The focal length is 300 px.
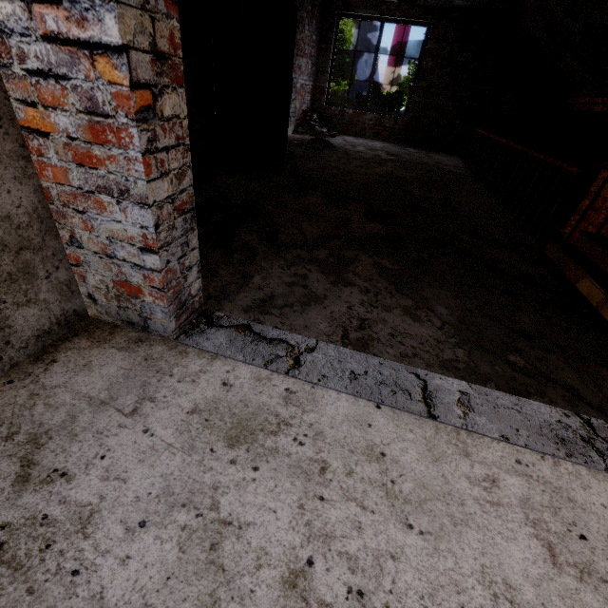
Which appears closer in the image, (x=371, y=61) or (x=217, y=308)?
(x=217, y=308)

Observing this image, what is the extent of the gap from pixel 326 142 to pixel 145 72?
7.12m

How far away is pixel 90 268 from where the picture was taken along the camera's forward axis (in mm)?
1450

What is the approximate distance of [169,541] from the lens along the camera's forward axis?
3.01 feet

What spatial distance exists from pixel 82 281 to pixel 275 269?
1195mm

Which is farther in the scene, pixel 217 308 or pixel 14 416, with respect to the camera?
pixel 217 308

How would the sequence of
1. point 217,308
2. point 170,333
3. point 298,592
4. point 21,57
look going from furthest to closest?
point 217,308, point 170,333, point 21,57, point 298,592

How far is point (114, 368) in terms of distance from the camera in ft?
4.60

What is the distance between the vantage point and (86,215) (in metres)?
1.28

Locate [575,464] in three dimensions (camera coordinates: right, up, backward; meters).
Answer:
(1.15, -0.68, -1.29)

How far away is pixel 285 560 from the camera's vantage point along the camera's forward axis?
0.91 metres

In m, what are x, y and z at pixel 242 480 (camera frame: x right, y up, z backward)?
(-0.22, -0.63, -1.08)

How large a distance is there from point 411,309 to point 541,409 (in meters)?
0.88

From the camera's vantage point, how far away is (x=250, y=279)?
2.13m

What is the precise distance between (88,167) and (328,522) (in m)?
1.54

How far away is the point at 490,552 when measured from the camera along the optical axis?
3.27ft

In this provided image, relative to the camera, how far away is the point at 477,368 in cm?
168

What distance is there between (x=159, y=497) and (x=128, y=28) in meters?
1.46

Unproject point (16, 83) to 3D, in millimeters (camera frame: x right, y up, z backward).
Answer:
(-990, 761, -1047)

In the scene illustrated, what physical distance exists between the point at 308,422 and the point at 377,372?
0.47m

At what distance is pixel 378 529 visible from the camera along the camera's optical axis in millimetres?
1009

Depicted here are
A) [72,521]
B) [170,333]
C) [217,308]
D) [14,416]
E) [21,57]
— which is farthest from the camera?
[217,308]

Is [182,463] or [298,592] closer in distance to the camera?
[298,592]
